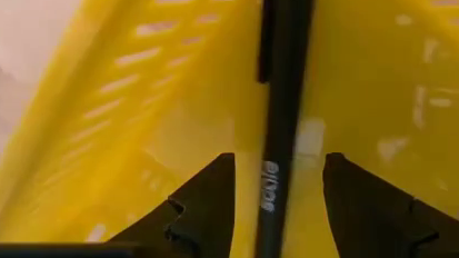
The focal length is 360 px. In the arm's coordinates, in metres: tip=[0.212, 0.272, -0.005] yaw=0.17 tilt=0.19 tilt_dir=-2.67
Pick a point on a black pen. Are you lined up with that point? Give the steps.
Black pen: pixel (283, 80)
Where the gripper would land: (283, 167)
Offset right in the picture ≈ -0.002 m
Offset up in the picture ≈ 0.027 m
Picture right, in the arm's axes = (cos(yaw), sin(yaw)) = (cos(0.17), sin(0.17)) = (0.986, 0.169)
Picture up, in the arm's axes = (-sin(yaw), cos(yaw)) = (-0.169, 0.986)
Move = offset right × picture right + offset up × picture up = -0.002 × (0.986, 0.169) + 0.027 × (-0.169, 0.986) = (-0.007, 0.026) m
Target = tip + move = (0.212, 0.272) + (-0.007, 0.026) = (0.205, 0.298) m
Length of the move = √((-0.007)² + 0.026²) = 0.027 m
Lined up (within 0.02 m)? 0.027 ≥ 0.02, so no
